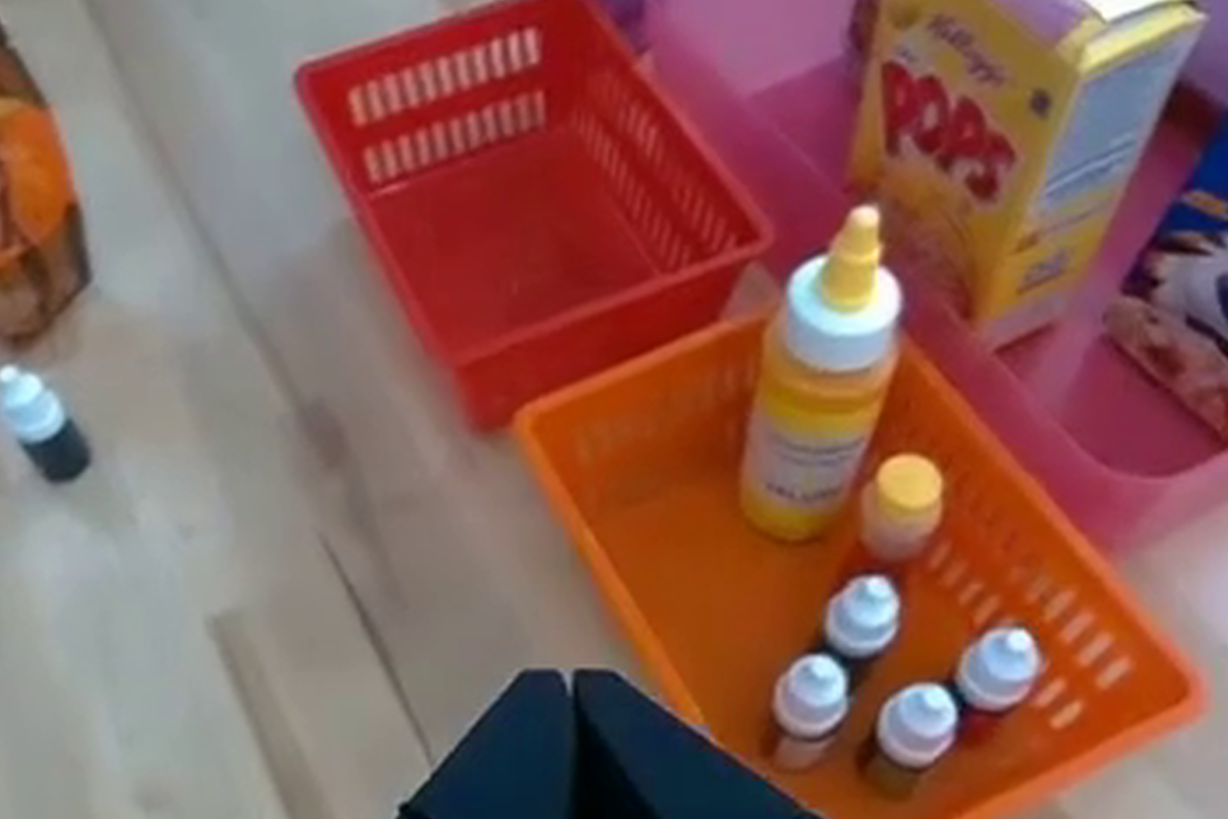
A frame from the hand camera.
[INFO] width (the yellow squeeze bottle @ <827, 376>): 3.2 cm
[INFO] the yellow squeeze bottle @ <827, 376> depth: 28.5 cm
